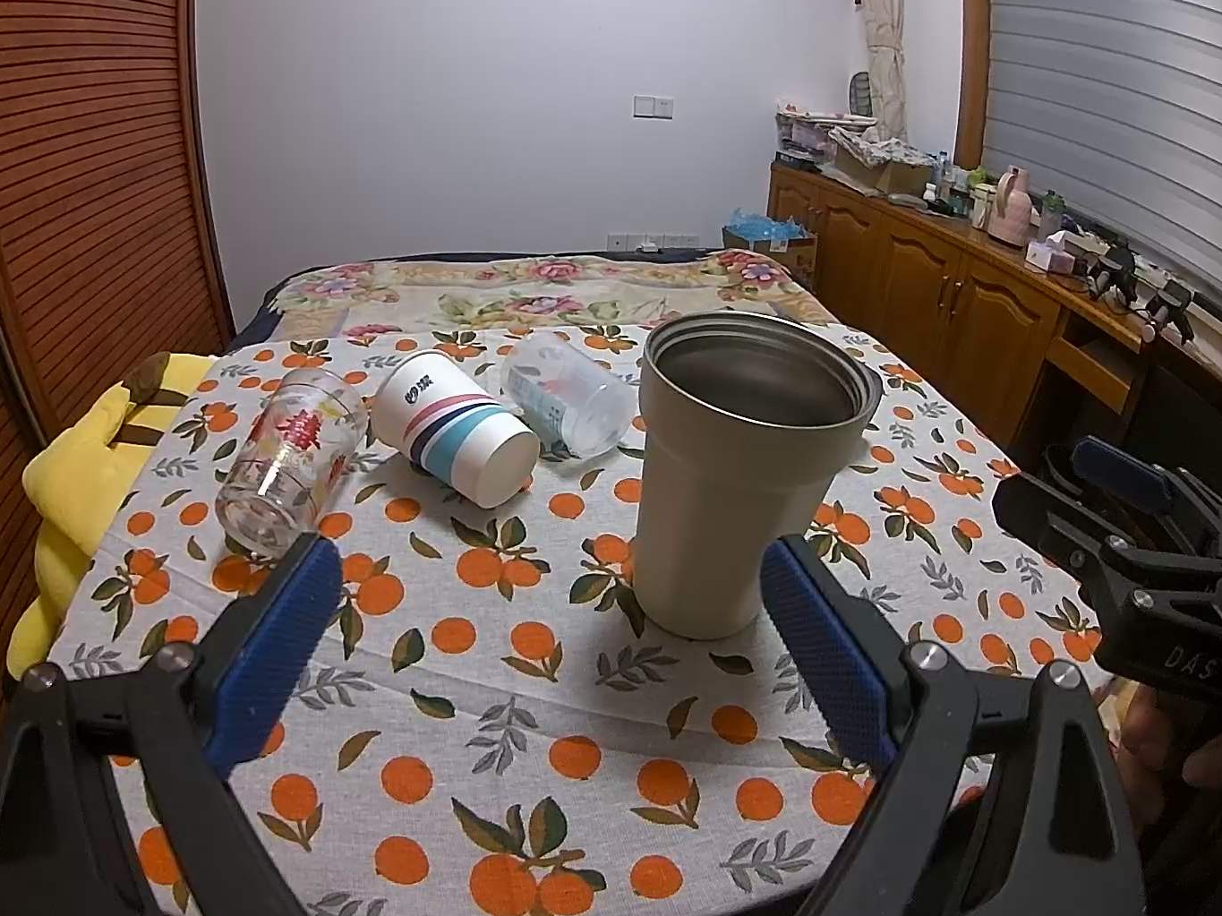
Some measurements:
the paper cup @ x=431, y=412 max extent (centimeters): 9.9
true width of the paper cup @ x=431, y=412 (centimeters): 5.6
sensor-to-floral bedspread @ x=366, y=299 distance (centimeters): 122.6
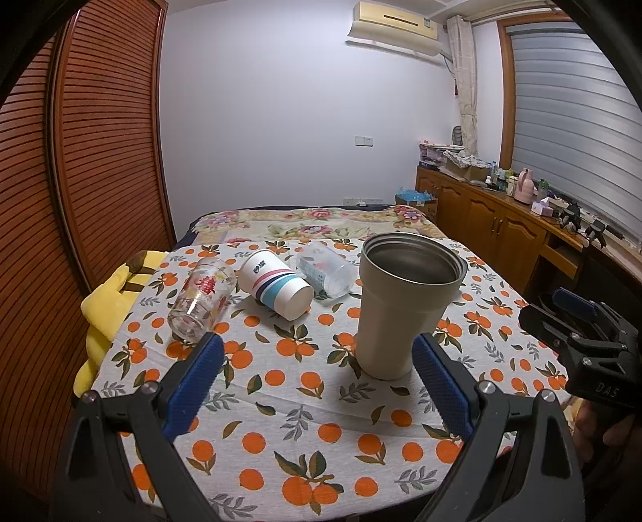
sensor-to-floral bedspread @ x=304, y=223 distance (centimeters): 132.4
